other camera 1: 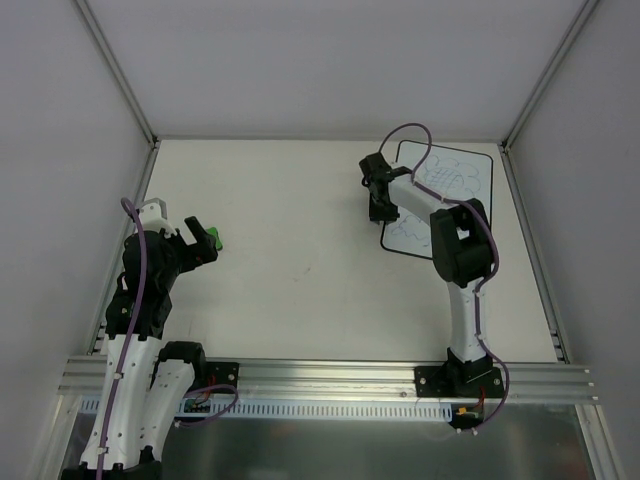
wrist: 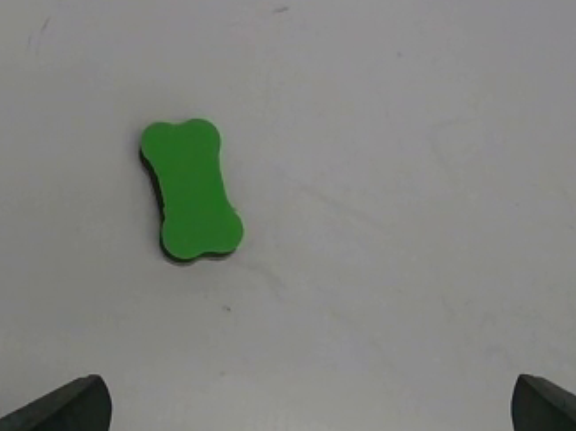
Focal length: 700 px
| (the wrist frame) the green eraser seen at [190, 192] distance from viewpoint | 35 cm |
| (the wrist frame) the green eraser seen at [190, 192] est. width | 3 cm |
